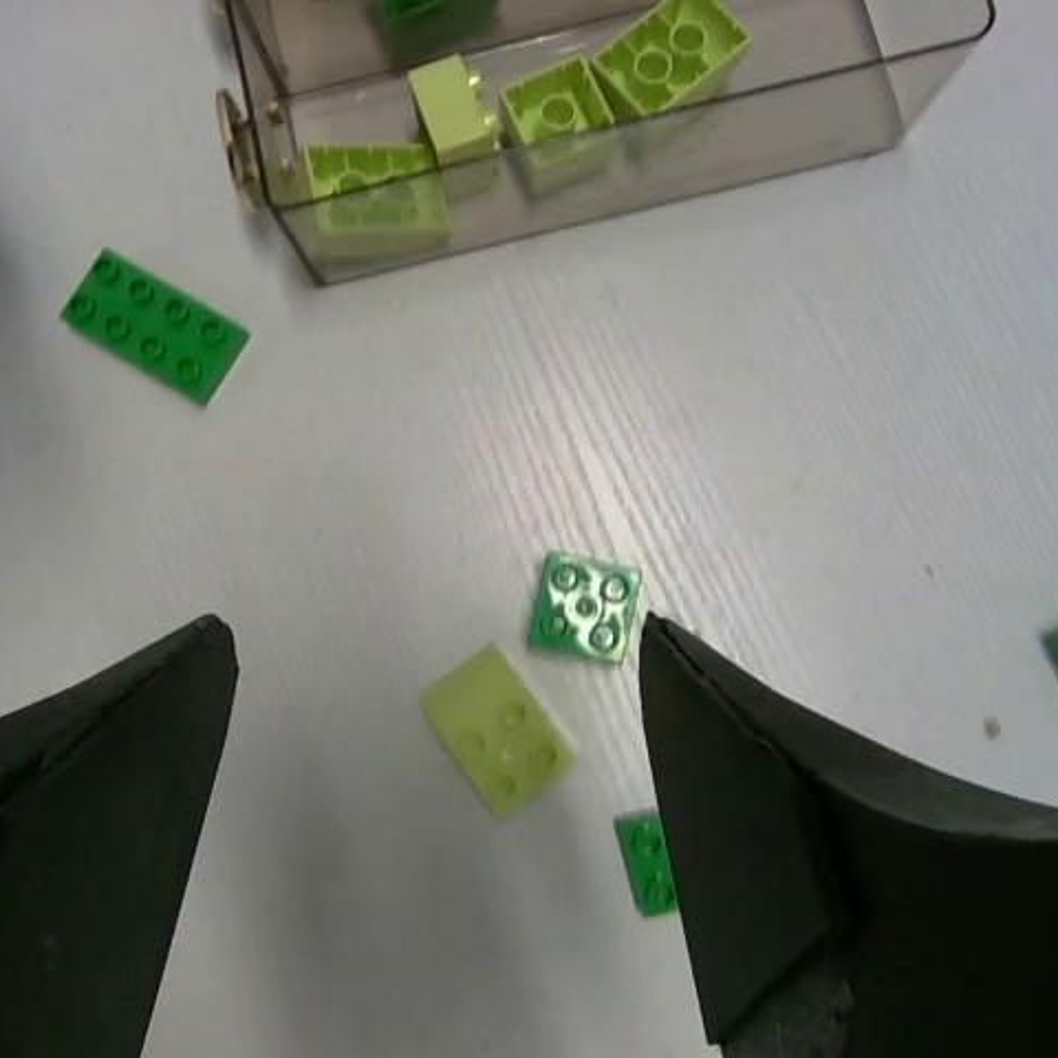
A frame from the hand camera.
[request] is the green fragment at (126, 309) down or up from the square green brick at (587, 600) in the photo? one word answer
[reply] up
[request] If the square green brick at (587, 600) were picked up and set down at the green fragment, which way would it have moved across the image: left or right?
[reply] left
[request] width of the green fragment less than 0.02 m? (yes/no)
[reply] no
